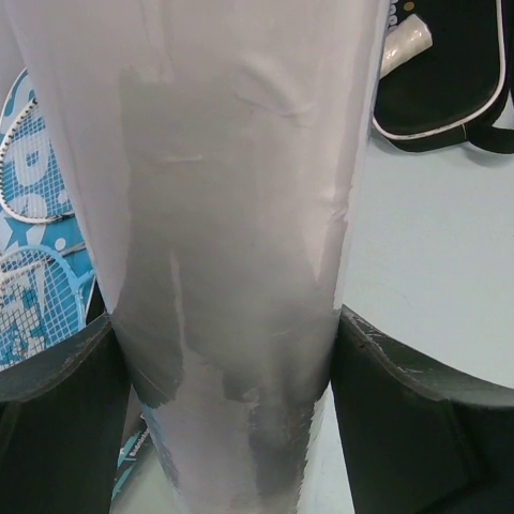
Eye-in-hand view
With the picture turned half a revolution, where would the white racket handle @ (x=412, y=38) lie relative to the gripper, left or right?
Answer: left
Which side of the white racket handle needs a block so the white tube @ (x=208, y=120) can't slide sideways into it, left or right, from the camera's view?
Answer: left
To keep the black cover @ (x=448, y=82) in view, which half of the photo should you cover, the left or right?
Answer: left
